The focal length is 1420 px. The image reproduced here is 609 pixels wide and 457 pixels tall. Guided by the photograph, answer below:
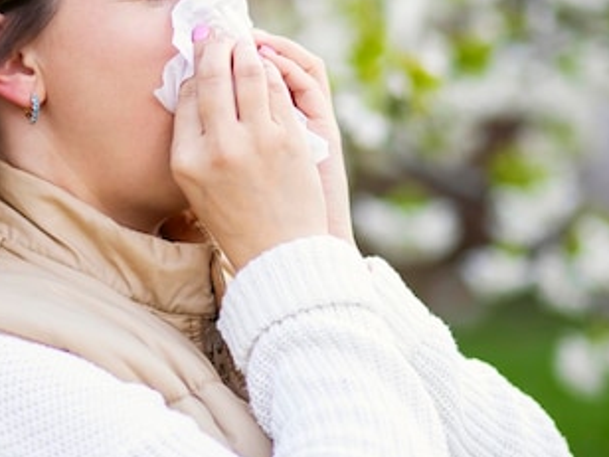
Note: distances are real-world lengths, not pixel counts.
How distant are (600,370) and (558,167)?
82cm

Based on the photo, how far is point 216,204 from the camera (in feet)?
5.41

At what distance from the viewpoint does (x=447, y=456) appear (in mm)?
1645

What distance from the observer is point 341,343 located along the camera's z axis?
155 cm

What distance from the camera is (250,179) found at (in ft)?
5.38

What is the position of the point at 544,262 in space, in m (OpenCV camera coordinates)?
(0.76, 0.11, 4.53)

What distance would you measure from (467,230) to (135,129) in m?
10.6

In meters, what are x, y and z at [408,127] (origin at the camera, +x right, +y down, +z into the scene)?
(0.26, -0.26, 3.62)

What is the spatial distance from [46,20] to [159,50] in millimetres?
141

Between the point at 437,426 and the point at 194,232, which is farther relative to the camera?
the point at 194,232

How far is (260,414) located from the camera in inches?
62.0

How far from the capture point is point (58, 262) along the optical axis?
1669 millimetres

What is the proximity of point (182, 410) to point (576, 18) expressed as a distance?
3705 mm

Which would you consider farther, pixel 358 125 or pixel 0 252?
pixel 358 125

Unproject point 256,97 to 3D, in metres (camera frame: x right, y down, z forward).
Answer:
(-0.06, -0.15, 1.67)

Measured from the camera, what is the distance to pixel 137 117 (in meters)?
1.71

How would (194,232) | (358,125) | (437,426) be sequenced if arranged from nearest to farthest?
(437,426)
(194,232)
(358,125)

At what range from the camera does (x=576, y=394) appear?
8.24m

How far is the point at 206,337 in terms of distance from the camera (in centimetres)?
176

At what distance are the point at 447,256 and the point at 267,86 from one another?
1049cm

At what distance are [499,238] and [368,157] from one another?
58cm

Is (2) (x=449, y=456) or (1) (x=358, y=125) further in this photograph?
(1) (x=358, y=125)

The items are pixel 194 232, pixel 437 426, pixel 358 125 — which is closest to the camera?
pixel 437 426
